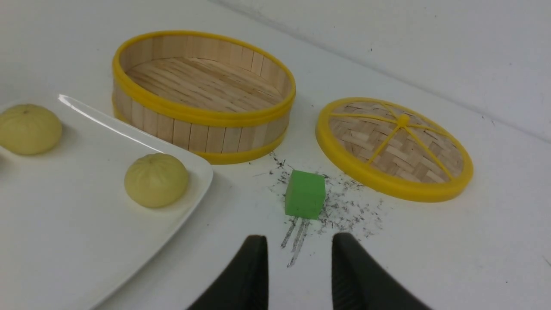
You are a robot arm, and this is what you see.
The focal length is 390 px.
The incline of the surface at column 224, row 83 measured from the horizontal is 1°.
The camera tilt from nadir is 54°.
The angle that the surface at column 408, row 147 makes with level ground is 12°.
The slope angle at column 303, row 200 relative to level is 84°.
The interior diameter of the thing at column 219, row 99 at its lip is 21.3 centimetres.
